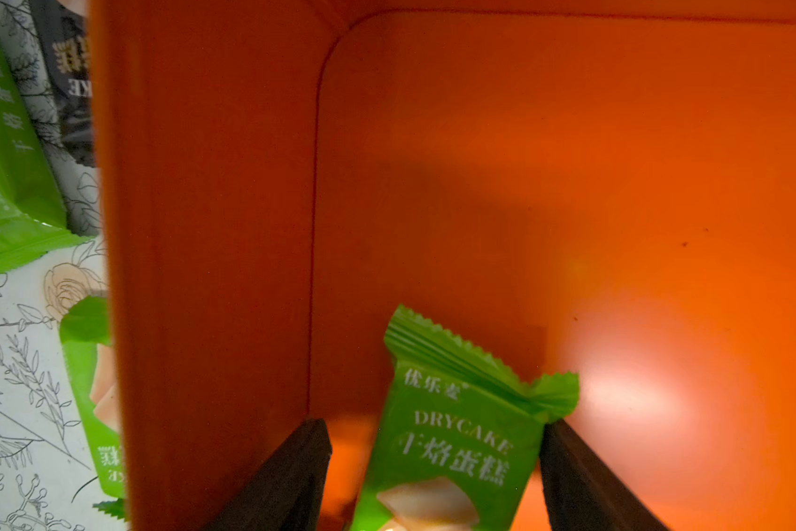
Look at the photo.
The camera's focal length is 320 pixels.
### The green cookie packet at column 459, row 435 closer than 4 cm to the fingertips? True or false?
True.

